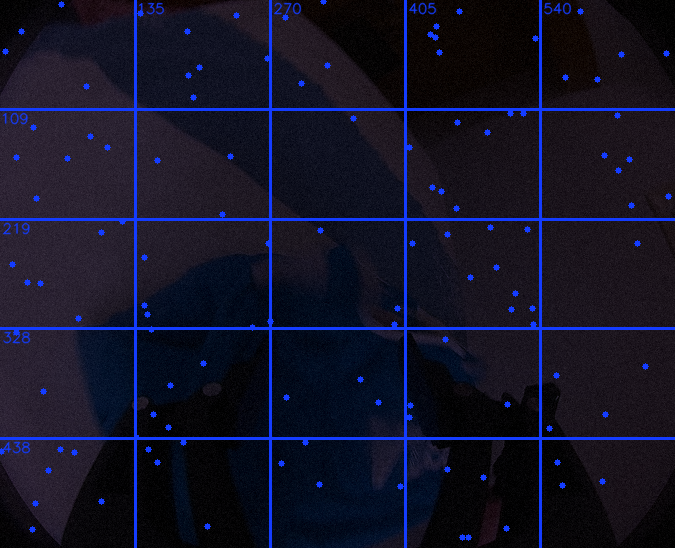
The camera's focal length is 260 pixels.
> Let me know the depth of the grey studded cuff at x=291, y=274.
About 180 millimetres from the camera.
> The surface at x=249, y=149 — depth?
It's 226 millimetres away.
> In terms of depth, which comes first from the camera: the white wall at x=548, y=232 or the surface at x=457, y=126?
Looks like the white wall at x=548, y=232.
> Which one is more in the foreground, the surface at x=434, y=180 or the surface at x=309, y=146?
The surface at x=309, y=146 is nearer the lens.
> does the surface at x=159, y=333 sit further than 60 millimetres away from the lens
yes
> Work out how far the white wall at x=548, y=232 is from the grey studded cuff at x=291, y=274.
roughly 1353 millimetres
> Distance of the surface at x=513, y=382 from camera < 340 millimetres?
no
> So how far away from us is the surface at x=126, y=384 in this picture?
Looks like 88 millimetres.
